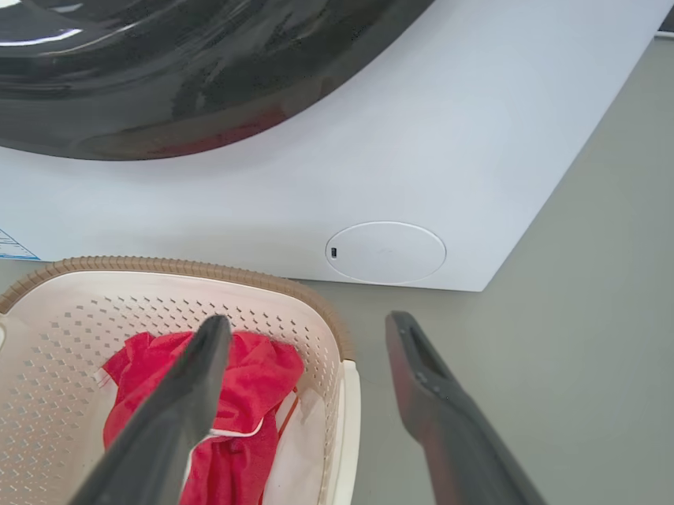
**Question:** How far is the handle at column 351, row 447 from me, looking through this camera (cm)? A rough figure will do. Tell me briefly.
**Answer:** Roughly 23 centimeters.

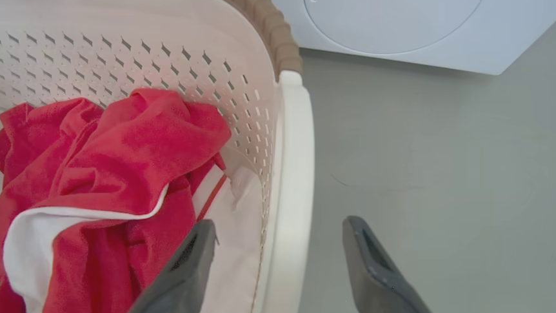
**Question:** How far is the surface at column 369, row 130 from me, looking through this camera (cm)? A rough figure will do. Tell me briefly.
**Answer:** Roughly 27 centimeters.

